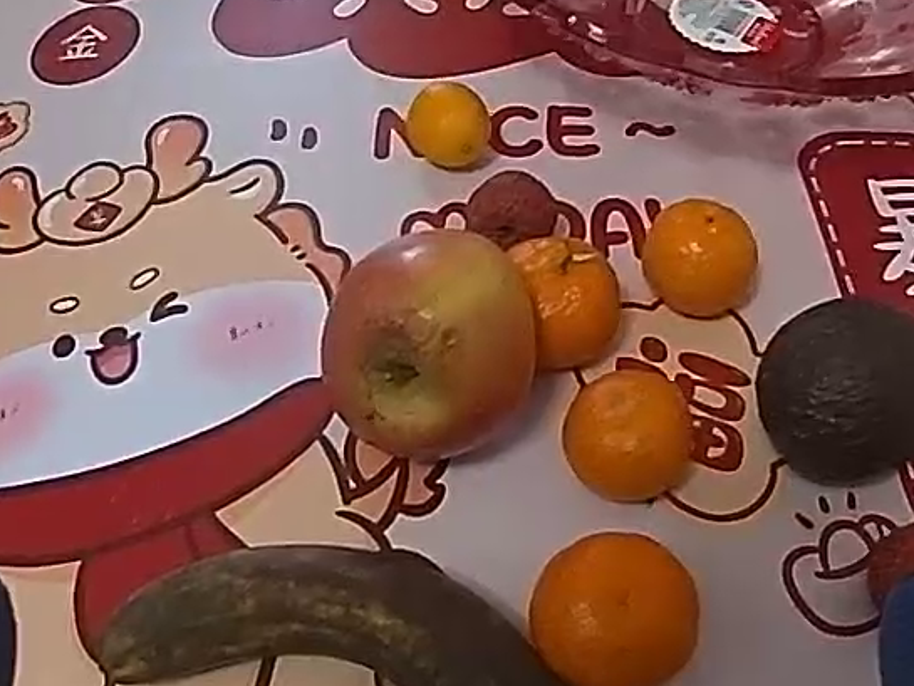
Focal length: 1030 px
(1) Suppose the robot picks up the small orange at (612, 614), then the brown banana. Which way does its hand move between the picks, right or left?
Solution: left
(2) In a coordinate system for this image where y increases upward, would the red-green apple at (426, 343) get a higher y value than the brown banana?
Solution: yes
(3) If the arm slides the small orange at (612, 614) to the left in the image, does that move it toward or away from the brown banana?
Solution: toward
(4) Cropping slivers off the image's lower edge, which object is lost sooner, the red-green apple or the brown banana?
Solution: the brown banana
